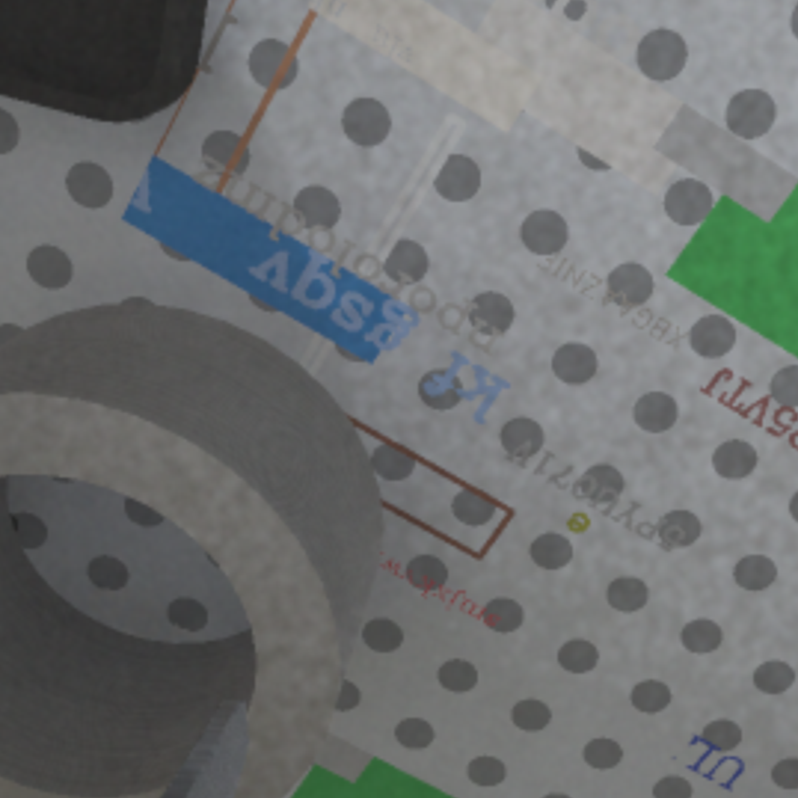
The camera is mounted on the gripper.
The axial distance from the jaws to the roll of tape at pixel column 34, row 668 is 70 millimetres.
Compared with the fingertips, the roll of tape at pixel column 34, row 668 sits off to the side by 126 millimetres to the left.
